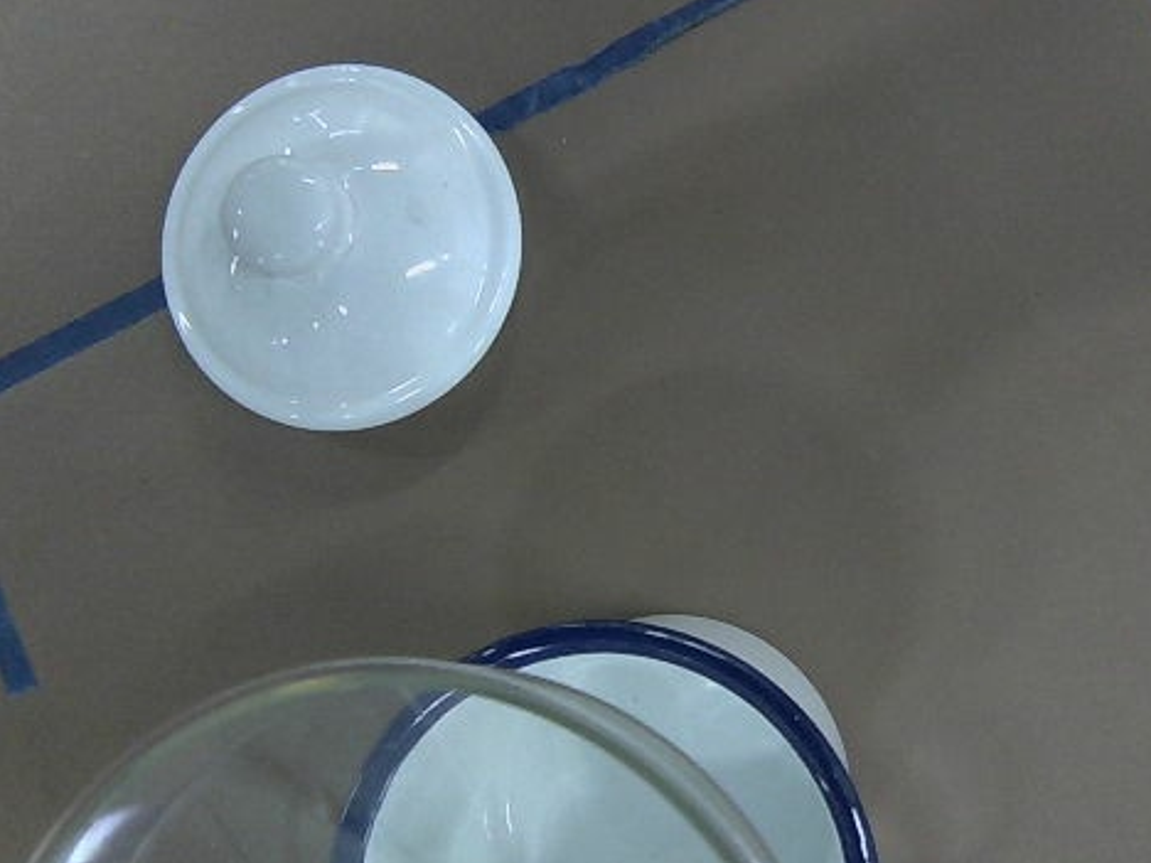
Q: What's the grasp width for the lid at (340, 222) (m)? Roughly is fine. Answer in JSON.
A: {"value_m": 0.10}
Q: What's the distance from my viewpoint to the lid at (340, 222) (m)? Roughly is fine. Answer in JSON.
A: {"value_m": 0.31}
